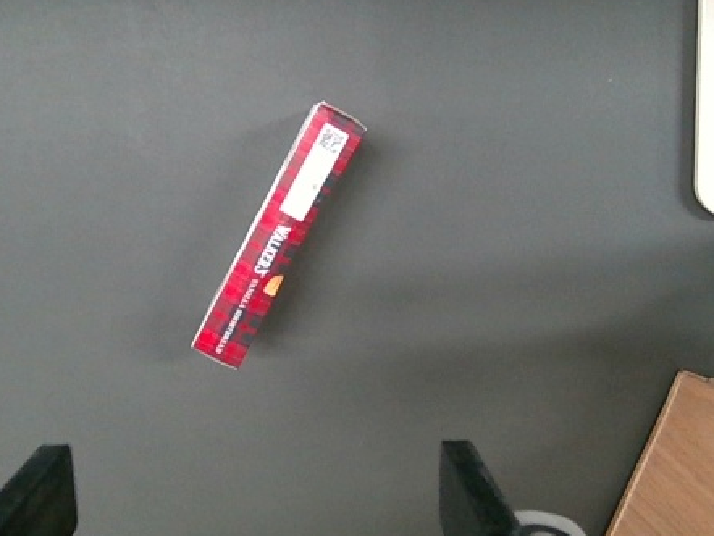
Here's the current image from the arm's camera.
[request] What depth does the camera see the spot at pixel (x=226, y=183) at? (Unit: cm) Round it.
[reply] 53
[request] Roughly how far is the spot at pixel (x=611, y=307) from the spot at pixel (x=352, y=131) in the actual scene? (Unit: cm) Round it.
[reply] 30
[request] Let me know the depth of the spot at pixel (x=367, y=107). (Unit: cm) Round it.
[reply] 53
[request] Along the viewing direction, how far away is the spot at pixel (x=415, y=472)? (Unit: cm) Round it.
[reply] 61
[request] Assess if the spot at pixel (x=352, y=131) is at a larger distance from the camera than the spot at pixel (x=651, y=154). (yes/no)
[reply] no
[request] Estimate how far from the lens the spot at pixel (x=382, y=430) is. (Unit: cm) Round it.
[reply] 59
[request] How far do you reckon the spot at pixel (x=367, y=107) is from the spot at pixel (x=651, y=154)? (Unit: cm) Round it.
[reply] 25
